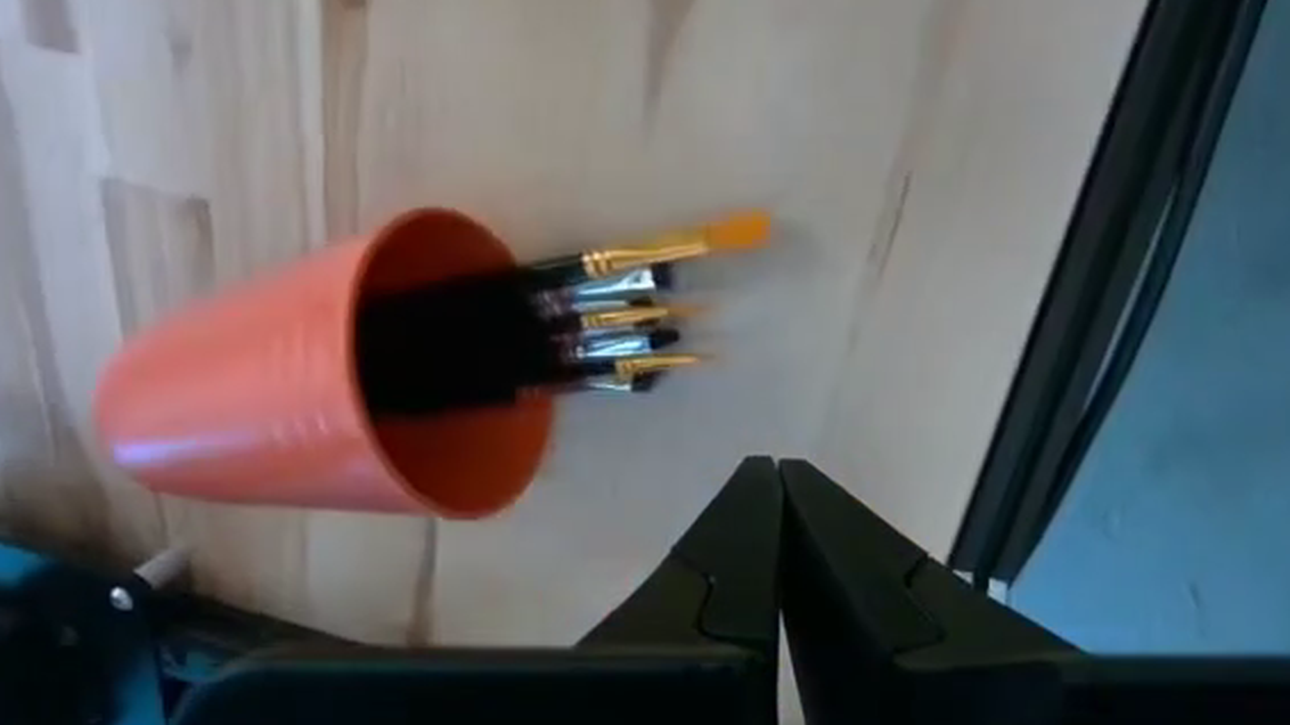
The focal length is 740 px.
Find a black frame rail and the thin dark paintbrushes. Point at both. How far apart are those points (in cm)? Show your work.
Black frame rail: pixel (1086, 295), depth ≈ 21.5 cm
Thin dark paintbrushes: pixel (632, 304), depth ≈ 23.3 cm
Offset in the image plane ≈ 13.4 cm
Depth offset = 23.3 - 21.5 = 1.8 cm
Total distance = sqrt(offset in the image plane^2 + depth offset^2) = sqrt(13.4^2 + 1.8^2) = 13.5 cm
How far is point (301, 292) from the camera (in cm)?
18.6
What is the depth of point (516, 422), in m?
0.244
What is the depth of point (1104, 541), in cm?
75.5
